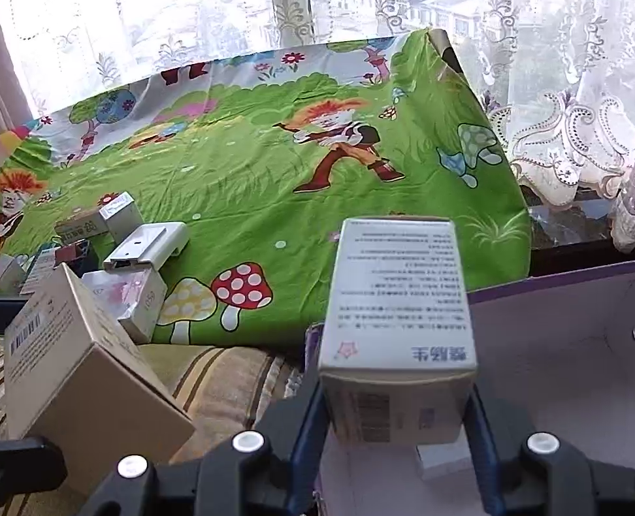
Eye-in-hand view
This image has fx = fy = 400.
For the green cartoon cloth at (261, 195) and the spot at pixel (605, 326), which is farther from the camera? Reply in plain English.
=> Between the green cartoon cloth at (261, 195) and the spot at pixel (605, 326), the object deeper in the scene is the green cartoon cloth at (261, 195).
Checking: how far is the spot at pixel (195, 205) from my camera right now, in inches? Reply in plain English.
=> The picture puts the spot at pixel (195, 205) at a depth of 17.6 inches.
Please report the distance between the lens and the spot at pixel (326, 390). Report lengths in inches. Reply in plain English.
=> The picture puts the spot at pixel (326, 390) at a depth of 3.9 inches.
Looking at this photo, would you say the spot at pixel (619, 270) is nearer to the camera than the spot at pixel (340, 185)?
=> Yes
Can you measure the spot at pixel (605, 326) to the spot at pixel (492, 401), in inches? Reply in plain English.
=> The spot at pixel (605, 326) and the spot at pixel (492, 401) are 13.6 inches apart.
